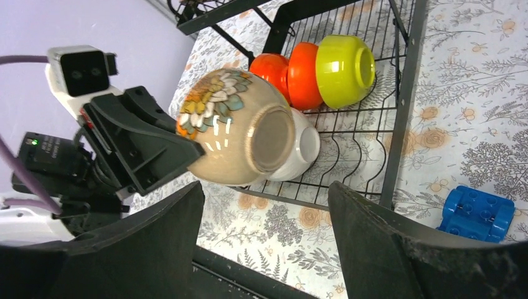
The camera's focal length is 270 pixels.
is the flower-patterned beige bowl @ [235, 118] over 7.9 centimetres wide yes
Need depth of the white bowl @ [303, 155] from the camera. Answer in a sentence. The range from the camera to the white bowl @ [303, 155] is 38.1 centimetres.
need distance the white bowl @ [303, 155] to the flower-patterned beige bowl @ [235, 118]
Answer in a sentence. From the white bowl @ [303, 155] to the flower-patterned beige bowl @ [235, 118] it is 19.4 centimetres.
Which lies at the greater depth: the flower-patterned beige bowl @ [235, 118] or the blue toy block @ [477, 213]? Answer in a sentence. Checking the flower-patterned beige bowl @ [235, 118] against the blue toy block @ [477, 213], the farther from the camera turns out to be the blue toy block.
